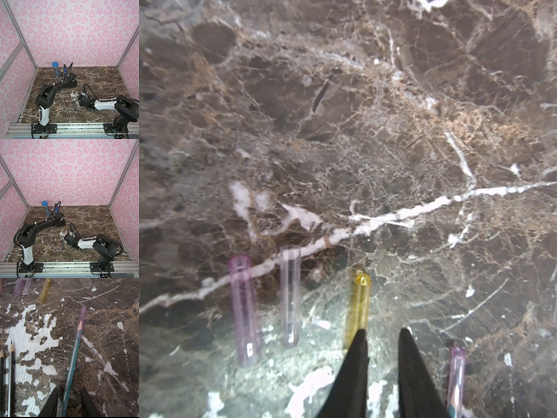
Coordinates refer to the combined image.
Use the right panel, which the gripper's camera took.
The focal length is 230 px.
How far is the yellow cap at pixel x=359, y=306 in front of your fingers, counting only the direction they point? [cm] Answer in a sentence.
The approach-axis offset between the TCP and the yellow cap at pixel x=359, y=306 is 3.5 centimetres.
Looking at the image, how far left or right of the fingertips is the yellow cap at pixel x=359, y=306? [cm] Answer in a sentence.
Relative to the jaws, the side-to-side position of the yellow cap at pixel x=359, y=306 is 1.4 centimetres to the left.
